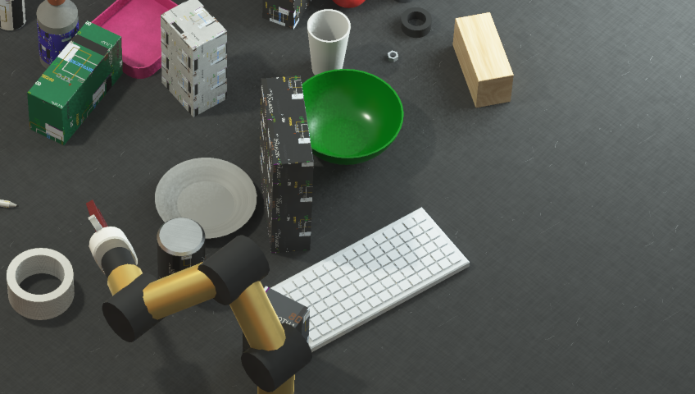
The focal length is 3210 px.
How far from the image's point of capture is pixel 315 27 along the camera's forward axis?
5223mm

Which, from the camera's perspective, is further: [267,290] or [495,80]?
[495,80]

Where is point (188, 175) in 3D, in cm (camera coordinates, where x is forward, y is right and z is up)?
(511.6, -25.4, 3.5)

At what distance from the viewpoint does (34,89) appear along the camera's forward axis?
510.7 centimetres

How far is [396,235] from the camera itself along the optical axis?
505.0 cm

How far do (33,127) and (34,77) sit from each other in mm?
113

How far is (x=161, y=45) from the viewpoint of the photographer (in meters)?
5.168

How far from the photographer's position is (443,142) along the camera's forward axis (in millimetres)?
5188

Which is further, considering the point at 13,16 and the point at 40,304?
the point at 13,16

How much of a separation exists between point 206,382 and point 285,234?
0.279 m

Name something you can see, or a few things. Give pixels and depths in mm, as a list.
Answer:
- can (179, 245): 4906 mm

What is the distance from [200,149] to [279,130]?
0.292 meters

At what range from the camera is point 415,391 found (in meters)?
4.889

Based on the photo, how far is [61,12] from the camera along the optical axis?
515.9 centimetres

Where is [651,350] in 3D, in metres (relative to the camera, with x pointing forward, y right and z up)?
(4.950, 0.469, -0.237)

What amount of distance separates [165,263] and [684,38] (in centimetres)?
100.3

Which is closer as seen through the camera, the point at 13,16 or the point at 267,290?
the point at 267,290

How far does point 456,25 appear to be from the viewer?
5.259 m
